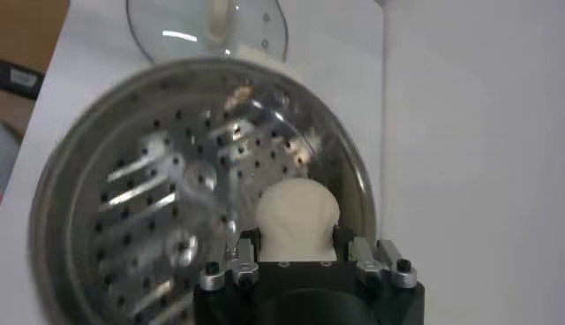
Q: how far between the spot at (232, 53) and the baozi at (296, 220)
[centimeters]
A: 40.9 centimetres
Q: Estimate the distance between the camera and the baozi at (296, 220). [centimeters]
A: 21.8 centimetres
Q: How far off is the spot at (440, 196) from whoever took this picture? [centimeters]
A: 49.3 centimetres
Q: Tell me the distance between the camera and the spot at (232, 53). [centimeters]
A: 52.7 centimetres
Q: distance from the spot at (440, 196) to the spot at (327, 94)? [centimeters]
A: 28.3 centimetres
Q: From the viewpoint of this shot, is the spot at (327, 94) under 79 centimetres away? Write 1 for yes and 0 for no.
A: 1
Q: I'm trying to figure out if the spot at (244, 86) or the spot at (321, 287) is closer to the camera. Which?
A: the spot at (321, 287)
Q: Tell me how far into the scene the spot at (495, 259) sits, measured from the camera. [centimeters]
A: 39.6 centimetres
